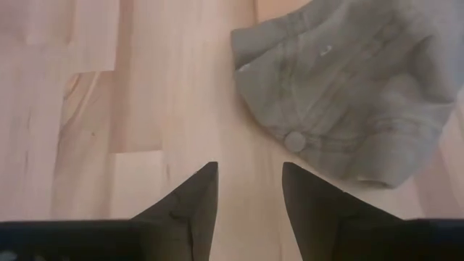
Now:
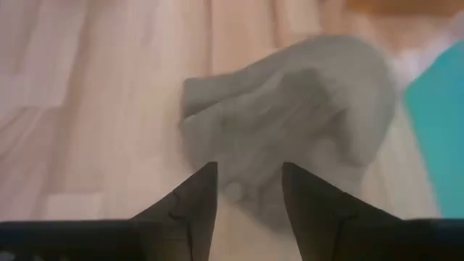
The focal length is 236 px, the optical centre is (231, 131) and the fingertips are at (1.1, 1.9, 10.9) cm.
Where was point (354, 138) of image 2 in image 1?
[440, 70]
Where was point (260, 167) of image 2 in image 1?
[322, 114]
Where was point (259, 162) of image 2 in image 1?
[320, 109]
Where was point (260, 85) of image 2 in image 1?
[321, 22]
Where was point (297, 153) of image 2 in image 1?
[365, 95]
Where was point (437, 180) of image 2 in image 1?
out of view
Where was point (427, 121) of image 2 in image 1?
out of view
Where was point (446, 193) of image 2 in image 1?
out of view
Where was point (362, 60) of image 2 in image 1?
out of view
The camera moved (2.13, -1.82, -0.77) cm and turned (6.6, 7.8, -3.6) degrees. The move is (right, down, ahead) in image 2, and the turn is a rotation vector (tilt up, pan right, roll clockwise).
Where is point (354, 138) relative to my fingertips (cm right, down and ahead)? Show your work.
Match in image 1: (440, 70)
Lens distortion: small
Corrected for the turn = (440, 70) rotated by (-6.6, -7.8, 3.6) degrees = (388, 114)
Disparity in x = 388 − 354 = 34 px
Pixels from centre = 388 − 231 = 157 px
Depth = (focal length × move right − pixels from centre × move ahead) ÷ disparity = (236 × 2.13 − 157 × (-0.77)) ÷ 34 = (502.68 − (-120.89)) ÷ 34 = 623.57 ÷ 34 = 18.3 cm
Right of the camera = (x − centre x) × depth ÷ focal length = (354 − 231) × 18.3 ÷ 236 = 9.5 cm
Down from the camera = (y − centre y) × depth ÷ focal length = (138 − 131) × 18.3 ÷ 236 = 0.5 cm
From the fingertips = (right, down, depth) − fingertips = (9.5, 0.5, 18.3) − (1.1, 1.9, 10.9) = (8.4, -1.4, 7.4) cm
Would closing now pinch that exact spot? no
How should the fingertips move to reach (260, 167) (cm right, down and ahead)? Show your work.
Match in image 1: (322, 114)
Lens distortion: small
Corrected for the turn = (322, 114) rotated by (-6.6, -7.8, 3.6) degrees = (287, 146)
Disparity in x = 287 − 260 = 27 px
Pixels from centre = 287 − 231 = 56 px
Depth = (focal length × move right − pixels from centre × move ahead) ÷ disparity = (236 × 2.13 − 56 × (-0.77)) ÷ 27 = (502.68 − (-43.12)) ÷ 27 = 545.8 ÷ 27 = 20.2 cm
Right of the camera = (x − centre x) × depth ÷ focal length = (260 − 231) × 20.2 ÷ 236 = 2.5 cm
Down from the camera = (y − centre y) × depth ÷ focal length = (167 − 131) × 20.2 ÷ 236 = 3.1 cm
From the fingertips = (right, down, depth) − fingertips = (2.5, 3.1, 20.2) − (1.1, 1.9, 10.9) = (1.4, 1.2, 9.3) cm
Would closing now pinch that exact spot? no
